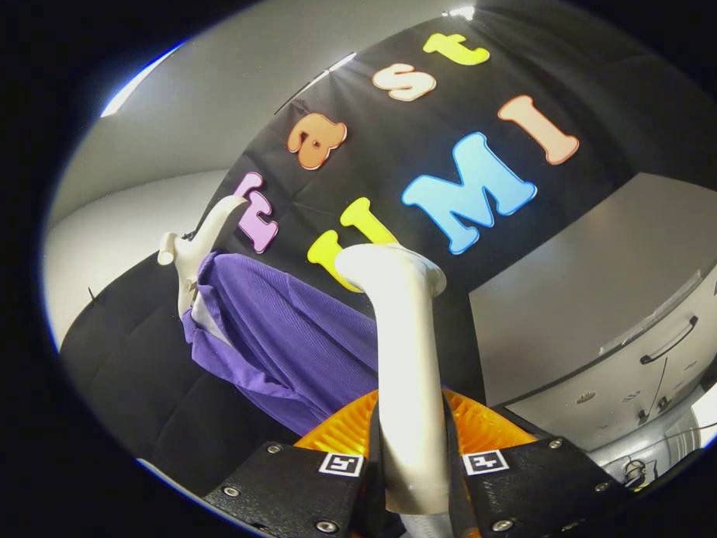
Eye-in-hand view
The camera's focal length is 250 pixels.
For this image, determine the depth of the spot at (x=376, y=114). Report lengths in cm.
72.7 centimetres
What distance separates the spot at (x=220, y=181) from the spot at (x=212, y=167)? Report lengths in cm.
42.1 centimetres
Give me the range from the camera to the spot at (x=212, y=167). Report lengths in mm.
2908 millimetres
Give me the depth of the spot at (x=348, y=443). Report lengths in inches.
3.1 inches
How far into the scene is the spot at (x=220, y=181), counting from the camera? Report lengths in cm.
285.1 centimetres
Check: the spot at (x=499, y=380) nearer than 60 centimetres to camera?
Yes
